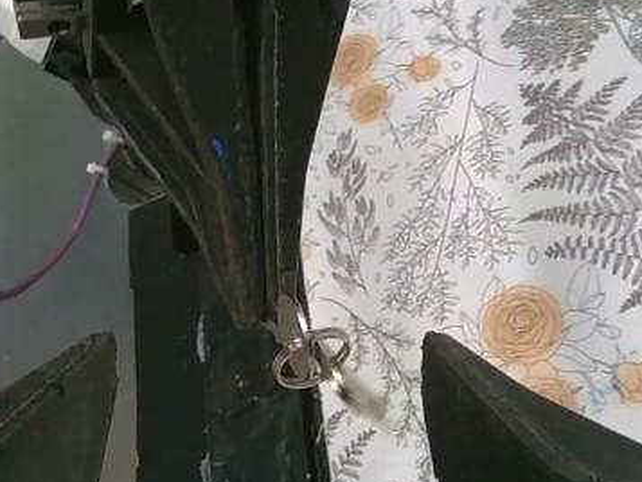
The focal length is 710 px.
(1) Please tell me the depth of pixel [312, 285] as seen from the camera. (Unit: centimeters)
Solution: The camera is 41.9 centimeters from pixel [312, 285].
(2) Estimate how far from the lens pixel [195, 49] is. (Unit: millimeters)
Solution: Approximately 137 millimeters.
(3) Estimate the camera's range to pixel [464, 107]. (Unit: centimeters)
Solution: About 41.5 centimeters.
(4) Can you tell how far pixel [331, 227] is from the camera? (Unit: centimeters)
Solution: I'd say 42.8 centimeters.
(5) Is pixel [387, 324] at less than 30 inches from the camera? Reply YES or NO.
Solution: YES.
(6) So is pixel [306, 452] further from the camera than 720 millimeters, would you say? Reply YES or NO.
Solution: NO.
